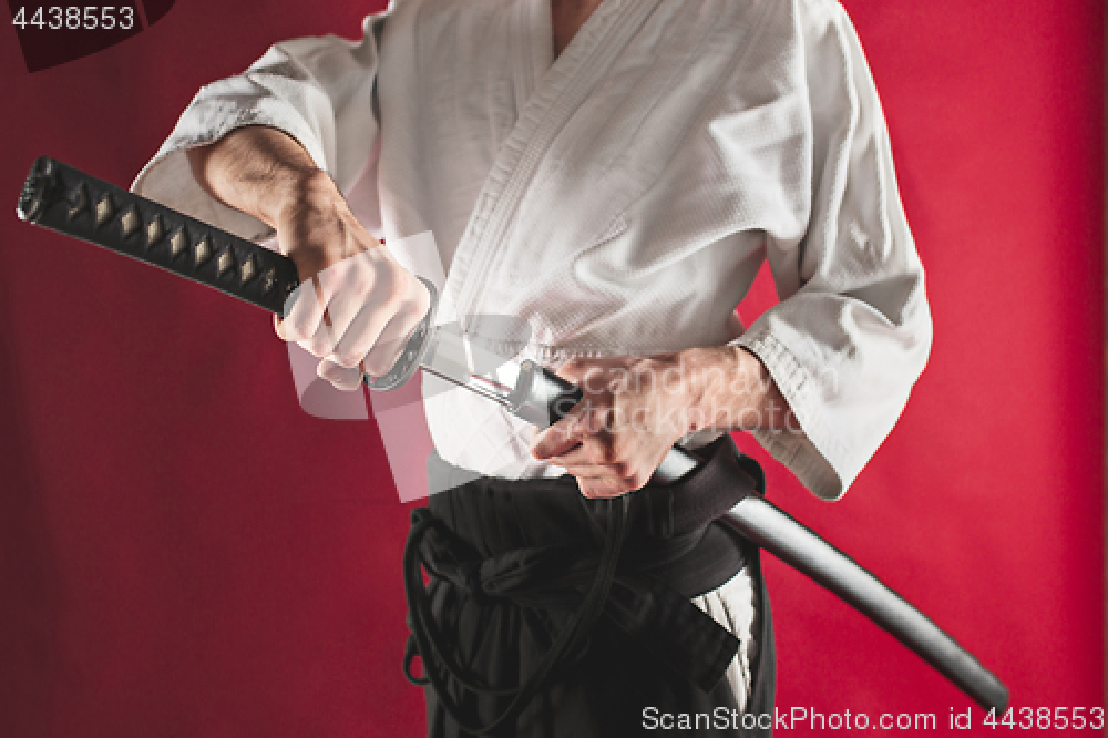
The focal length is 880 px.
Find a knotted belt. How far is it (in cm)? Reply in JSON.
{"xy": [579, 570], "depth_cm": 76.2}
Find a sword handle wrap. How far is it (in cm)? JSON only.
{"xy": [180, 247], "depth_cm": 52.1}
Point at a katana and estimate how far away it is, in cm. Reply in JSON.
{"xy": [464, 371], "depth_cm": 62.8}
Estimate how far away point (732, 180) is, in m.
0.77
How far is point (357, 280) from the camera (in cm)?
54.5
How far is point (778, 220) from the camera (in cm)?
78.4
